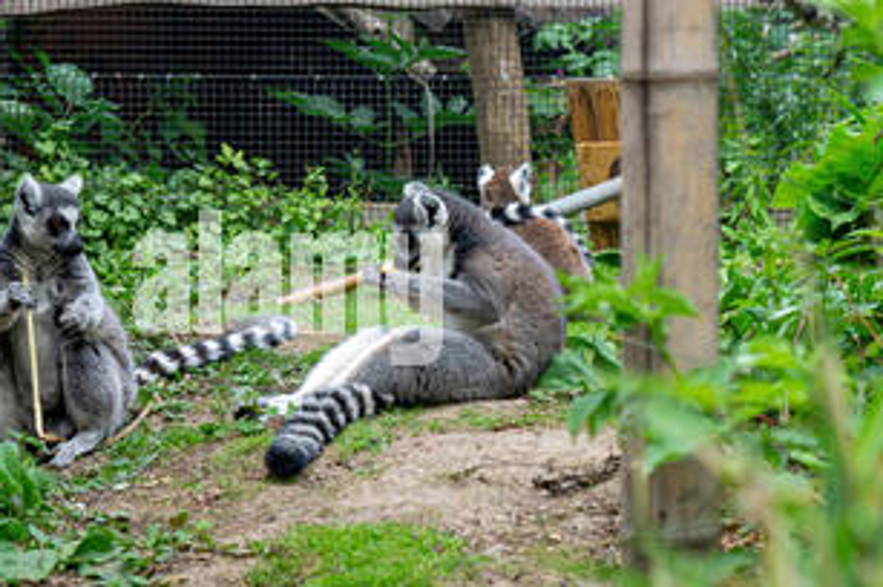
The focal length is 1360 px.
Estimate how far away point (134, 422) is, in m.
6.035
